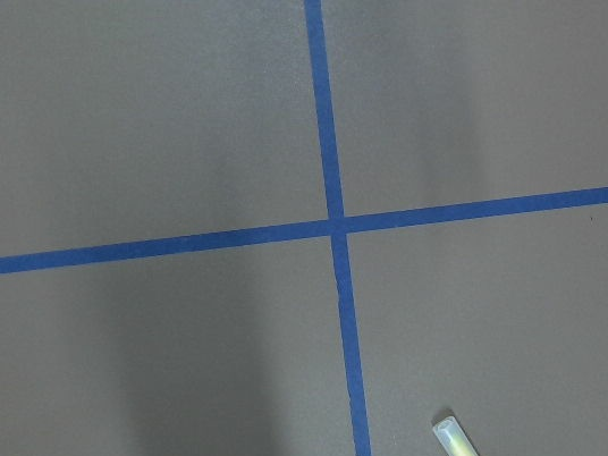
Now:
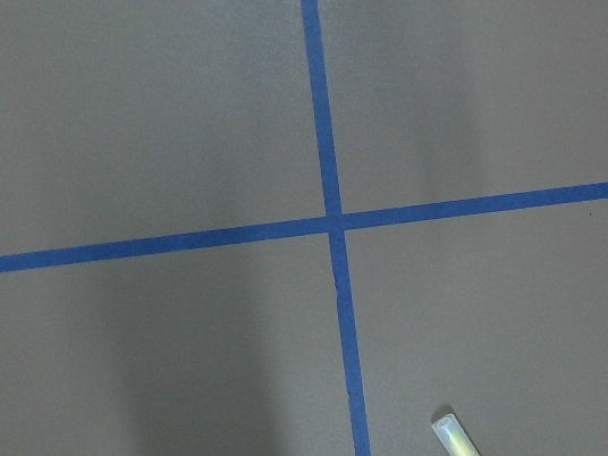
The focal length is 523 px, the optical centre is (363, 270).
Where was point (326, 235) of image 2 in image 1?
[328, 238]
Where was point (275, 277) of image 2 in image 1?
[277, 279]
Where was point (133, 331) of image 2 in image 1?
[135, 333]
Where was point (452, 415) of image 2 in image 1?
[452, 418]
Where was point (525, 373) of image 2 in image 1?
[526, 377]
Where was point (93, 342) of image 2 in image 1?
[95, 343]
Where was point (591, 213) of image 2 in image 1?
[592, 218]
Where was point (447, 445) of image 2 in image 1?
[448, 447]
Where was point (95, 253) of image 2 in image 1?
[98, 254]
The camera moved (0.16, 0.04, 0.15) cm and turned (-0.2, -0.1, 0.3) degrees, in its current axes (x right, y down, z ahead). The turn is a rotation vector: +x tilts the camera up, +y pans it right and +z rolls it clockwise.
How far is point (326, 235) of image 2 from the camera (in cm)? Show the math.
Same point in image 1: (328, 238)
Lens distortion: small
Without the rotation = (328, 238) rotated by (0.2, 0.1, -0.3) degrees = (329, 236)
Parallax in x = 329 - 326 = 3 px, too small to triangulate
Depth ≈ 32.2 cm
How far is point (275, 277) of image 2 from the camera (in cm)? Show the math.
Same point in image 1: (277, 279)
Lens distortion: small
Without the rotation = (277, 279) rotated by (0.2, 0.1, -0.3) degrees = (278, 278)
Parallax in x = 278 - 275 = 3 px, too small to triangulate
Depth ≈ 32.2 cm
